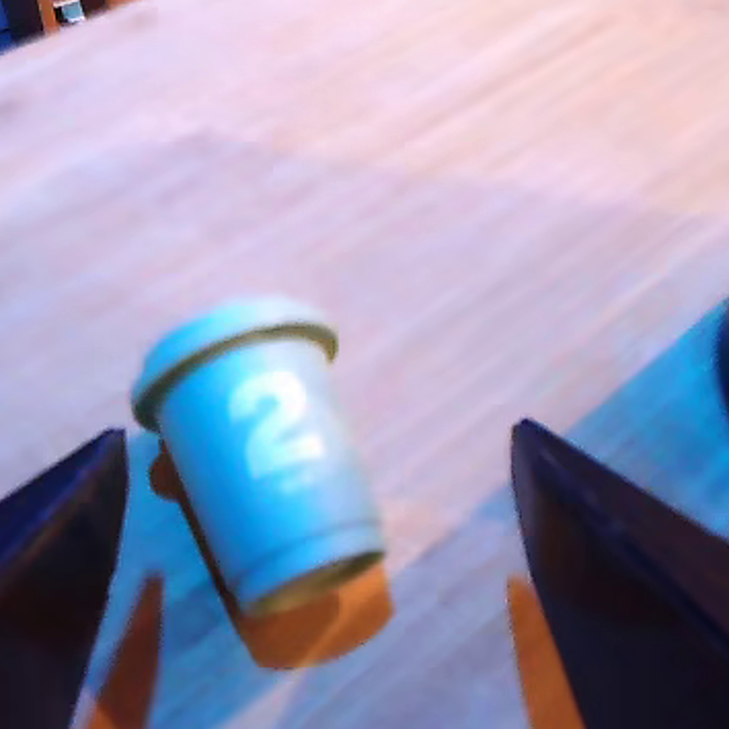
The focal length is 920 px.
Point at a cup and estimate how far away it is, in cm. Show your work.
Pixel: (235, 389)
Edge pixels: (203, 317), (344, 579)
Apparent size = √((344 − 203)² + (579 − 317)²) = 298 px
True size ≈ 4.5 cm
Depth = focal length × true size / apparent size = 920 × 4.5 / 298 = 13.9 cm
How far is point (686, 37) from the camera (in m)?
0.254
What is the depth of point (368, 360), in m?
0.182
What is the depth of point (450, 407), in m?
0.175
